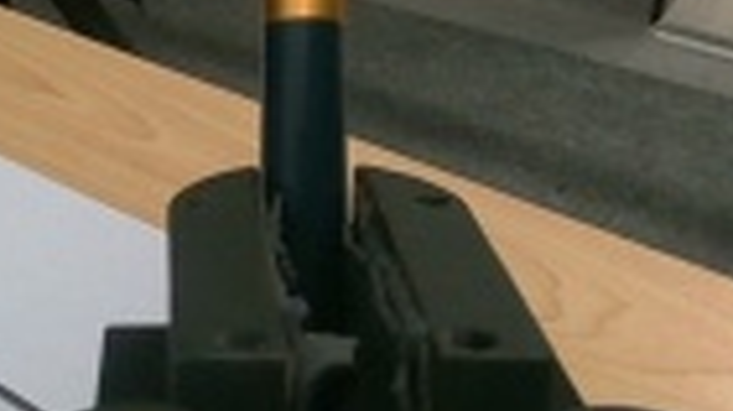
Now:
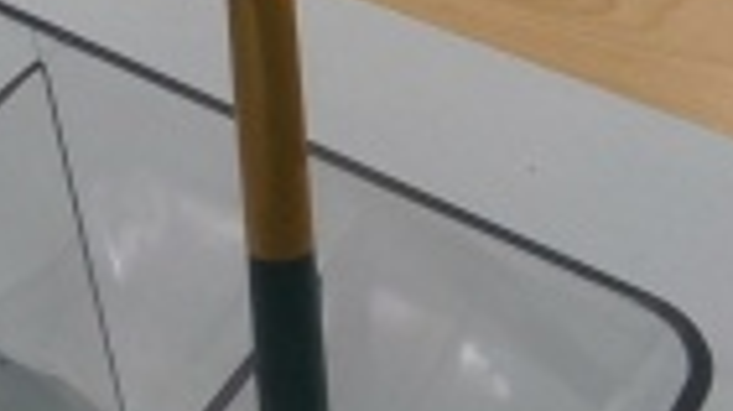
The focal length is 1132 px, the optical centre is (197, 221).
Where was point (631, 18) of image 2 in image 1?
[575, 326]
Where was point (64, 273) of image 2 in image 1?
out of view
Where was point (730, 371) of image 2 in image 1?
out of view
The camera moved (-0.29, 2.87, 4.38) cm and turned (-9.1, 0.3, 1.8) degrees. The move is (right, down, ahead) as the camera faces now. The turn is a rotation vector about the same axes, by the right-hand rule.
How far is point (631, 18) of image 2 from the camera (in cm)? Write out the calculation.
Match in image 1: (575, 326)
Lens distortion: small
Corrected for the turn = (575, 326) rotated by (9.1, -0.3, -1.8) degrees = (568, 134)
Parallax in y = 134 - 18 = 116 px
Pixels from centre = 134 - 221 = -87 px
Depth = (focal length × move down - pixels from centre × move ahead) / parallax = (1132 × 2.87 - (-87) × 4.38) / 116 = (3248.84 - (-381.06)) / 116 = 3629.9 / 116 = 31.3 cm
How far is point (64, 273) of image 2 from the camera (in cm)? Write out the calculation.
Match in image 1: out of view, so can't triangulate
Depth by eye ≈ 17.0 cm
